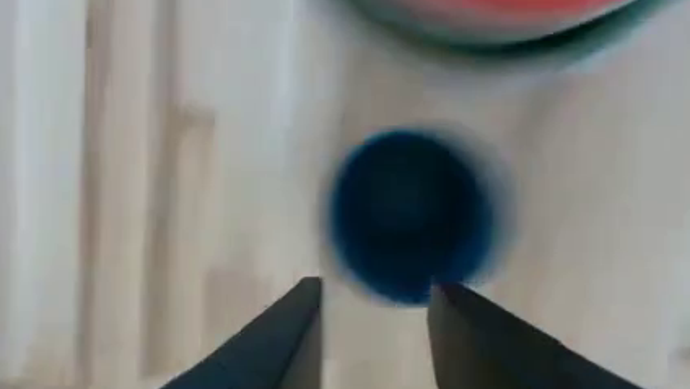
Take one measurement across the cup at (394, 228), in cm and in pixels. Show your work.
Real span ≈ 10.3 cm
Endpoints: (346, 268), (473, 164)
Apparent span = √((473 − 346)² + (268 − 164)²) = 164 px
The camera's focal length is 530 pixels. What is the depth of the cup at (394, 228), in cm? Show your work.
Depth = focal length × real span ÷ apparent span = 530 × 10.3 ÷ 164 = 33.3 cm
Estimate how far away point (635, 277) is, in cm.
32.6
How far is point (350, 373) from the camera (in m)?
0.353
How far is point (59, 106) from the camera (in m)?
0.341
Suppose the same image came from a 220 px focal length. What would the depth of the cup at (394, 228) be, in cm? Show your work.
Depth = focal length × real span ÷ apparent span = 220 × 10.3 ÷ 164 = 13.8 cm
